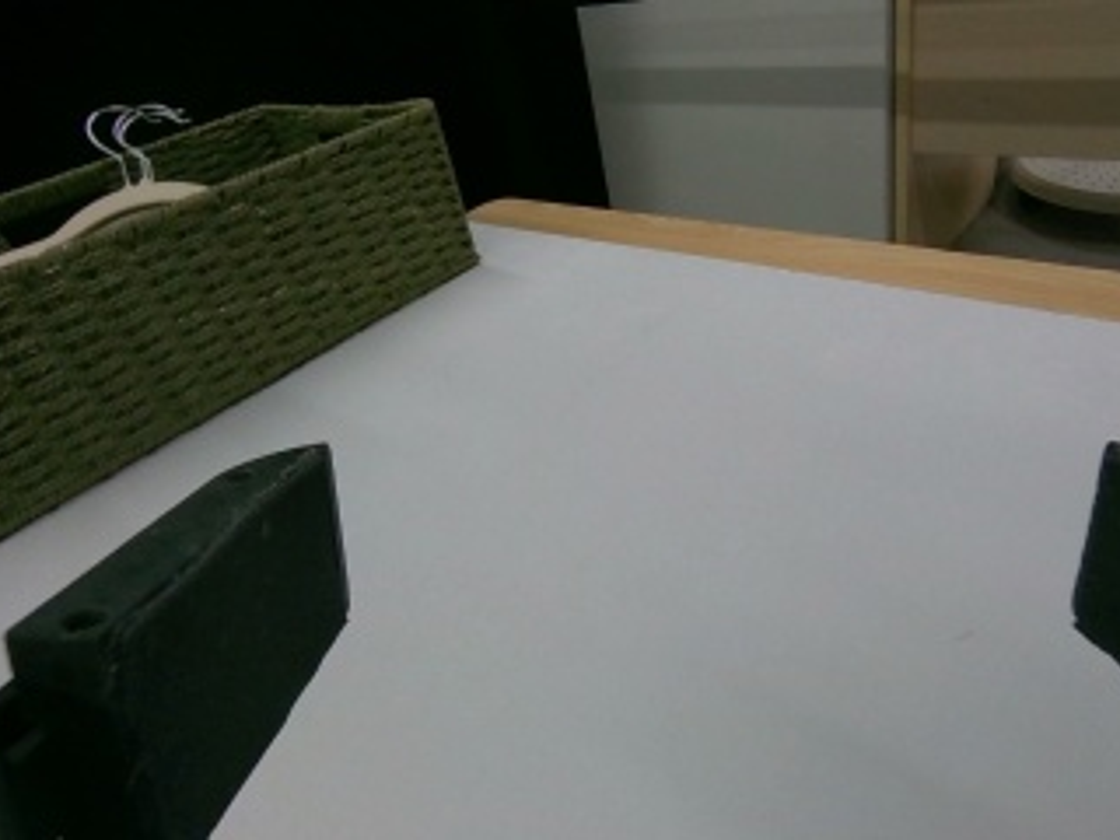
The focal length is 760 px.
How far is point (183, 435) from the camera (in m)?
0.452
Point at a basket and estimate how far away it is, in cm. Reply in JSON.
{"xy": [71, 358], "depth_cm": 40.0}
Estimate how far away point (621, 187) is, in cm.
183.4
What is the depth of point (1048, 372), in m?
0.356
